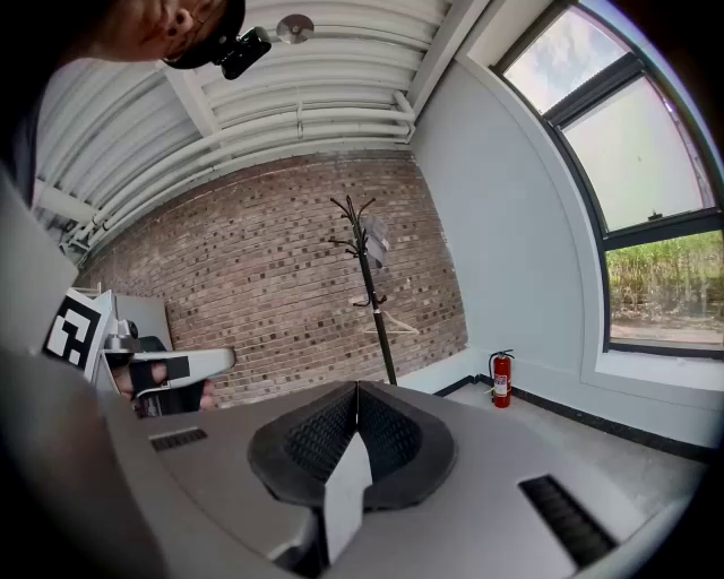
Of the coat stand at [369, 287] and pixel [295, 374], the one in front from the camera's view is the coat stand at [369, 287].
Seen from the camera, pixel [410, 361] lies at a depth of 141.1 cm.
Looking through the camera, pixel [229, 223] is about 120.3 cm away.
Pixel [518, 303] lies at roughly 98.6 cm from the camera.
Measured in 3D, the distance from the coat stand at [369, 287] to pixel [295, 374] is 90.0 cm.
